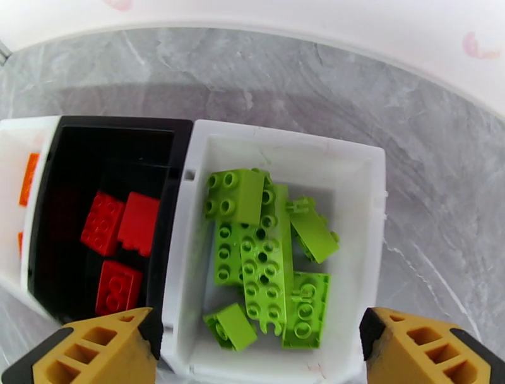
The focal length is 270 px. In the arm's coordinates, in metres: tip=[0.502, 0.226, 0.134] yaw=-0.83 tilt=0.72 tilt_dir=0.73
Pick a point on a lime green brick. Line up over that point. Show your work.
Lime green brick: pixel (233, 199)
Going straight down, the gripper lands at: (261, 294)
Offset right in the picture ≈ -0.017 m
Offset up in the picture ≈ 0.060 m
Picture right, in the arm's axes = (cos(yaw), sin(yaw)) = (cos(-0.83), sin(-0.83)) = (0.675, -0.738)
Picture up, in the arm's axes = (-sin(yaw), cos(yaw)) = (0.738, 0.675)
Move = offset right * picture right + offset up * picture up = -0.017 * (0.675, -0.738) + 0.060 * (0.738, 0.675) = (0.033, 0.053) m
New position = tip + move = (0.502, 0.226) + (0.033, 0.053) = (0.535, 0.279) m
Length of the move = sqrt(0.033^2 + 0.053^2) = 0.062 m
Lined up before moving (within 0.02 m)? 0.062 >= 0.02, so no
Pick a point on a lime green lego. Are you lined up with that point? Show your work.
Lime green lego: pixel (230, 327)
Going straight down, the gripper lands at: (261, 294)
Offset right in the picture ≈ -0.022 m
Offset up in the picture ≈ -0.024 m
Picture right, in the arm's axes = (cos(yaw), sin(yaw)) = (cos(-0.83), sin(-0.83)) = (0.675, -0.738)
Picture up, in the arm's axes = (-sin(yaw), cos(yaw)) = (0.738, 0.675)
Move = offset right * picture right + offset up * picture up = -0.022 * (0.675, -0.738) + (-0.024) * (0.738, 0.675) = (-0.033, 0.000) m
New position = tip + move = (0.502, 0.226) + (-0.033, 0.000) = (0.469, 0.226) m
Length of the move = sqrt((-0.033)^2 + 0.000^2) = 0.033 m
Lined up (within 0.02 m)? 0.033 >= 0.02, so no
